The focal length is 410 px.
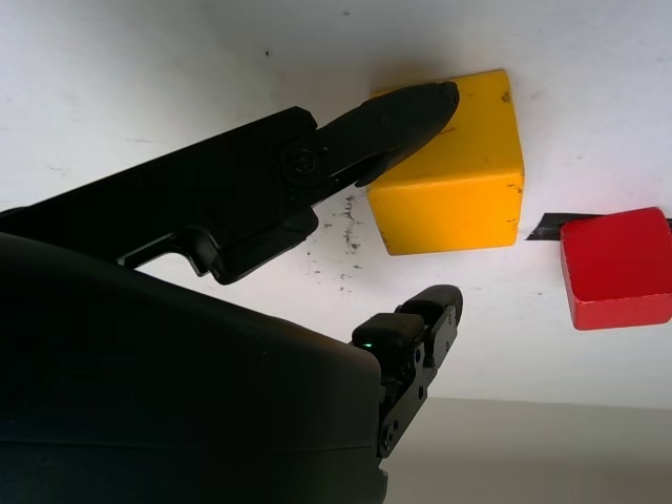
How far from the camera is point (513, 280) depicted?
0.961 ft

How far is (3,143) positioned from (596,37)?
0.255 metres

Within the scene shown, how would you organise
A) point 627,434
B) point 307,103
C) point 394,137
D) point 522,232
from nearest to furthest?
point 394,137, point 307,103, point 522,232, point 627,434

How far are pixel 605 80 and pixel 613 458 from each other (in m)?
0.976

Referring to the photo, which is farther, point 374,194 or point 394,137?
point 374,194

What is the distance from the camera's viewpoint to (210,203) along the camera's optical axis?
0.263ft

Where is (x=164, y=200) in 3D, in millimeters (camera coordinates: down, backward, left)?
(-10, -76, 33)

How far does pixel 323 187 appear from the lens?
0.310 feet

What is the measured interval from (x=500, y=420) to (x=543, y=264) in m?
0.705

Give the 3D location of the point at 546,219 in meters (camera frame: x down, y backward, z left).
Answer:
(-0.018, -0.223, -0.109)

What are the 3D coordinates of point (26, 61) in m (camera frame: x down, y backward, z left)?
(-0.073, -0.157, 0.122)

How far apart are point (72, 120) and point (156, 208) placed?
0.145m

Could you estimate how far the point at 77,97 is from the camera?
169 mm

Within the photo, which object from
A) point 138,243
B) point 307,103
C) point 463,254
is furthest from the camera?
point 463,254

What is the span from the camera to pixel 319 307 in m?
0.359

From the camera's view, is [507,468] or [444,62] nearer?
[444,62]

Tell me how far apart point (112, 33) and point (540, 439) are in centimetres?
99.7

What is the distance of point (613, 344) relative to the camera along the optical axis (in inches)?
16.06

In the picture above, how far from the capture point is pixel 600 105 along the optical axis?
0.508 feet

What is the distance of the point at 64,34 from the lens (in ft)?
0.477

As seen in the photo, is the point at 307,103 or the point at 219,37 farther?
the point at 307,103

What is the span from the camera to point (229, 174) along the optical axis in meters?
0.083

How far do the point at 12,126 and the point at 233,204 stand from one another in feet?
0.569
